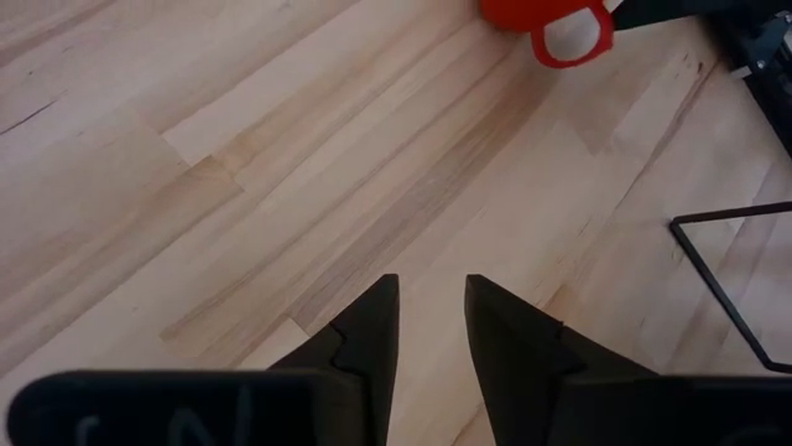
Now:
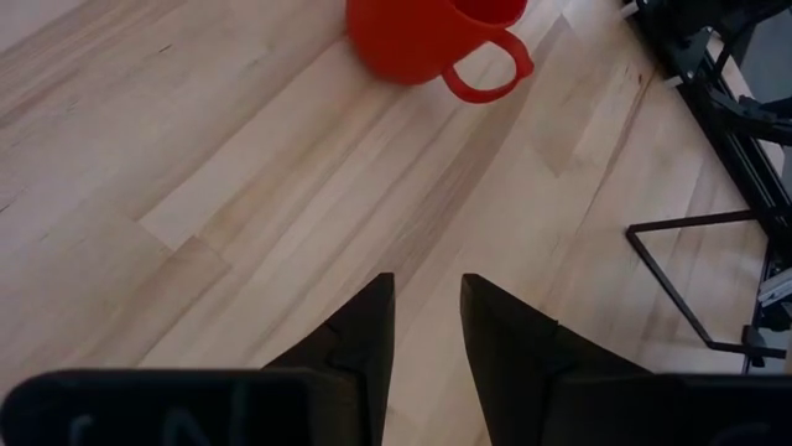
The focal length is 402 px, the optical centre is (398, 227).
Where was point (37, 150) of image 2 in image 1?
[82, 58]
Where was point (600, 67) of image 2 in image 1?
[653, 49]
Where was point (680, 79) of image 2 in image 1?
[748, 70]
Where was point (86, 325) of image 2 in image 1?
[104, 219]
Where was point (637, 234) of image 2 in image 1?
[682, 226]
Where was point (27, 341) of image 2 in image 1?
[53, 224]
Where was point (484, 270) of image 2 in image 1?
[503, 236]
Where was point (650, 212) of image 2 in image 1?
[701, 207]
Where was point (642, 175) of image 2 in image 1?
[695, 167]
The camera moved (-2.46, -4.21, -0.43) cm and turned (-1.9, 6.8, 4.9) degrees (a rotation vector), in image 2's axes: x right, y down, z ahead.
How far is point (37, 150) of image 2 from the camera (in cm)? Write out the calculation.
In image 1: (82, 58)
Lens distortion: small
Corrected for the turn = (82, 58) rotated by (1.9, -6.8, -4.9) degrees = (-26, 55)
Parallax in y = 55 − 150 = -95 px
Pixels from centre = 55 − 227 = -172 px
Depth = (focal length × move down − pixels from centre × move ahead) / parallax = (402 × (-4.21) − (-172) × (-0.43)) / (-95) = (-1692.42 − 73.96) / (-95) = -1766.38 / (-95) = 18.6 cm
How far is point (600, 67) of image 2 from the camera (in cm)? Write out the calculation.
In image 1: (653, 49)
Lens distortion: small
Corrected for the turn = (653, 49) rotated by (1.9, -6.8, -4.9) degrees = (578, 26)
Parallax in y = 26 − 67 = -41 px
Pixels from centre = 26 − 227 = -201 px
Depth = (focal length × move down − pixels from centre × move ahead) / parallax = (402 × (-4.21) − (-201) × (-0.43)) / (-41) = (-1692.42 − 86.43) / (-41) = -1778.85 / (-41) = 43.4 cm
